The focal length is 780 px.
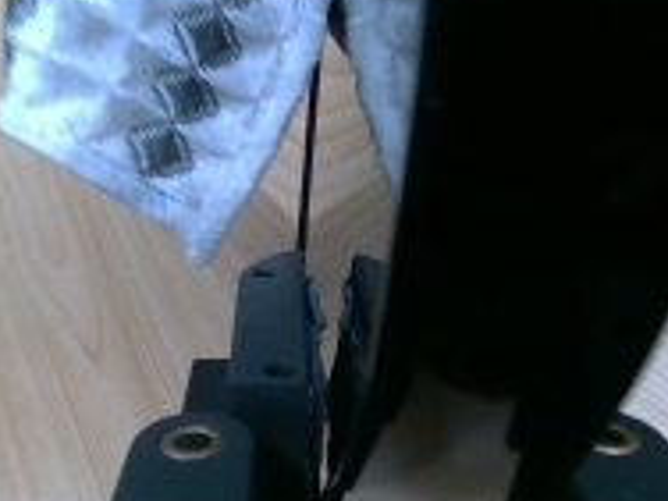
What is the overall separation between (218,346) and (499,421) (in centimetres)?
20.7

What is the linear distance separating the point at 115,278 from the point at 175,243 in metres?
0.03

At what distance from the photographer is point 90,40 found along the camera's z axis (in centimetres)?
11.4

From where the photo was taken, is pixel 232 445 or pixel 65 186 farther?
pixel 65 186

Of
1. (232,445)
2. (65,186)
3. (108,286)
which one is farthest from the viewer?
(65,186)

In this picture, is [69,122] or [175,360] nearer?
[69,122]

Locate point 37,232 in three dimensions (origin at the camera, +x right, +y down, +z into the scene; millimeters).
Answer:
(-117, -7, 297)

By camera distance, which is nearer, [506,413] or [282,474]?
[506,413]

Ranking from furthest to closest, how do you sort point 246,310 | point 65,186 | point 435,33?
point 65,186 → point 246,310 → point 435,33

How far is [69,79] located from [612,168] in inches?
3.69

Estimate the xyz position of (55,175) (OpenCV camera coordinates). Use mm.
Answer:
(-117, -31, 318)

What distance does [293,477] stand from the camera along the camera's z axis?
0.252 ft

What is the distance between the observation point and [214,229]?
12.3 cm

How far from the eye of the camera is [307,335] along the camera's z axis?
8.6cm

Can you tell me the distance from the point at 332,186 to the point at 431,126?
257 millimetres

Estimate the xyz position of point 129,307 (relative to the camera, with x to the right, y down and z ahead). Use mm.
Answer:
(-72, 20, 268)

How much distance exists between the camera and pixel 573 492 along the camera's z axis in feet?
0.22

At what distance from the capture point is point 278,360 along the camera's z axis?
8.0 centimetres

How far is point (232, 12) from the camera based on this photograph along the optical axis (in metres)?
0.12

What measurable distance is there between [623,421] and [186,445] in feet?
0.14

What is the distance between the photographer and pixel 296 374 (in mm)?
78

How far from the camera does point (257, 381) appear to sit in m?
0.08
